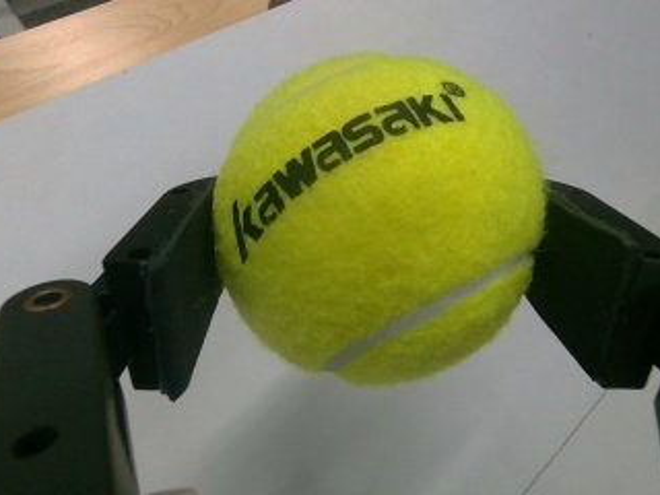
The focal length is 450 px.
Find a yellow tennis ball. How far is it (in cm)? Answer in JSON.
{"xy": [380, 217], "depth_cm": 6.0}
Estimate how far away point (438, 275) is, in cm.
6.1
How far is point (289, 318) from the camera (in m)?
0.07
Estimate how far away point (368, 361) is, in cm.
7.0
